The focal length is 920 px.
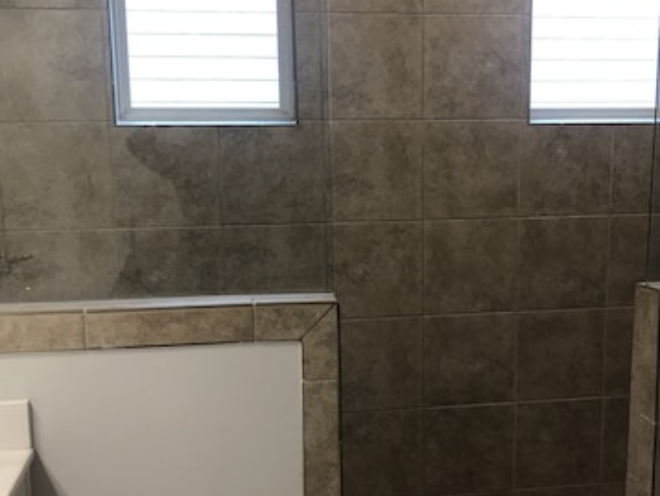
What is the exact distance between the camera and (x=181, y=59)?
90.0 inches

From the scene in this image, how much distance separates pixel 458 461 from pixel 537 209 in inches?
36.7

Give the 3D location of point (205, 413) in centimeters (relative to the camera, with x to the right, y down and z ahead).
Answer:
(-25, 34, 190)

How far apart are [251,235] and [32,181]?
509 millimetres

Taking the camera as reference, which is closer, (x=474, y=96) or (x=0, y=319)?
(x=0, y=319)

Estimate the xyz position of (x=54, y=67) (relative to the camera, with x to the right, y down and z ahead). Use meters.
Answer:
(-0.58, -0.38, 2.03)

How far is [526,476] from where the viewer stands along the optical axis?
3.26 m

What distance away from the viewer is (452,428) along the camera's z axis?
320 cm

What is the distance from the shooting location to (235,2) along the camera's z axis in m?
2.41

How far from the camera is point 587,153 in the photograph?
3092 mm

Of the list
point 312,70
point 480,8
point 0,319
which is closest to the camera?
point 0,319

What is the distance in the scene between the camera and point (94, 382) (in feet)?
6.17

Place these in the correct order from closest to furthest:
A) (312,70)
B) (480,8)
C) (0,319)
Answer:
(0,319) < (312,70) < (480,8)

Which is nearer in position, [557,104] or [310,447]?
[310,447]

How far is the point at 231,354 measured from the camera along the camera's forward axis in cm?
189

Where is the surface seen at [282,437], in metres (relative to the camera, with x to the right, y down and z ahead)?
(-0.10, 0.39, 1.92)

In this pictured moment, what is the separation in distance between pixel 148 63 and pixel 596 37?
1644mm

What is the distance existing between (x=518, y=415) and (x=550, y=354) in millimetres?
245

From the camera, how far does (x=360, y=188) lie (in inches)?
119

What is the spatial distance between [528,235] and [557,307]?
0.93ft

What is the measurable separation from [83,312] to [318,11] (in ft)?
3.07

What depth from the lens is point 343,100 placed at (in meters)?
2.99

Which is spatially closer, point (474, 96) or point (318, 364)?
point (318, 364)
